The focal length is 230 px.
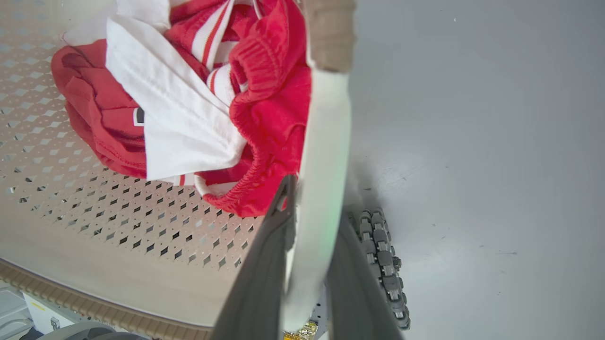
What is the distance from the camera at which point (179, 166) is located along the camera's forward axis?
0.18 m

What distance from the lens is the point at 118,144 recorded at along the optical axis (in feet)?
0.67

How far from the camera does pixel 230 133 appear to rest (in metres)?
0.17

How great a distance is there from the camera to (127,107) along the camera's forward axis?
20.7cm

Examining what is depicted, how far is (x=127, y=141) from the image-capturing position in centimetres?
20.8
